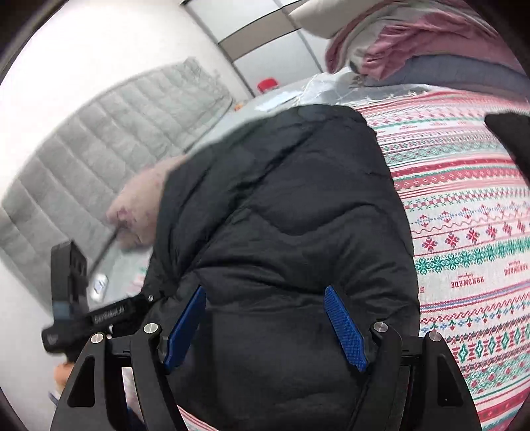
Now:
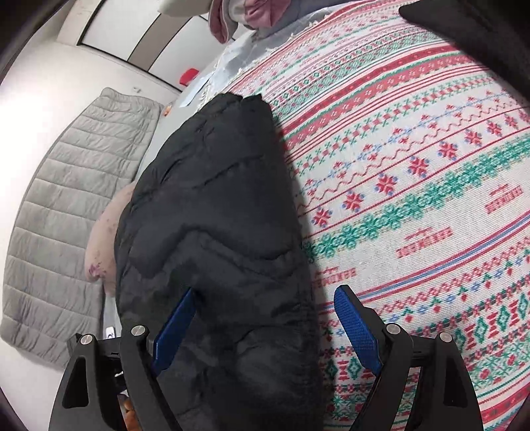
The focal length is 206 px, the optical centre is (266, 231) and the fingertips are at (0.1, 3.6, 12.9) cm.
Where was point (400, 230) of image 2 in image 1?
[455, 271]
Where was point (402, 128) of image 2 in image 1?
[468, 209]
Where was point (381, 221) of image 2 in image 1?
[444, 262]
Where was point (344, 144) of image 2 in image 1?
[430, 205]
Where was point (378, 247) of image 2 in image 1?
[440, 278]
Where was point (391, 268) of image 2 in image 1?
[446, 293]
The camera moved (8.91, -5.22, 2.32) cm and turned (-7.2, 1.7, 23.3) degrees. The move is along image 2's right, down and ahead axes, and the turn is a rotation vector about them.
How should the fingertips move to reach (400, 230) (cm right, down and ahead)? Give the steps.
Match in image 1: (455, 271)
Lens distortion: too large to triangulate
Estimated depth ≈ 11.2 cm
Right of the camera ≈ 8.6 cm
Down from the camera ≈ -0.1 cm
Offset = (right, down, depth) - fingertips = (8.6, -0.1, 11.2) - (0.1, 3.6, 12.9) = (8.5, -3.7, -1.7) cm
Between the fingers? no
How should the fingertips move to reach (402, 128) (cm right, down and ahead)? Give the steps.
Match in image 1: (468, 209)
Lens distortion: too large to triangulate
Estimated depth ≈ 12.6 cm
Right of the camera ≈ 11.3 cm
Down from the camera ≈ -8.5 cm
Offset = (right, down, depth) - fingertips = (11.3, -8.5, 12.6) - (0.1, 3.6, 12.9) = (11.2, -12.1, -0.3) cm
Between the fingers? no
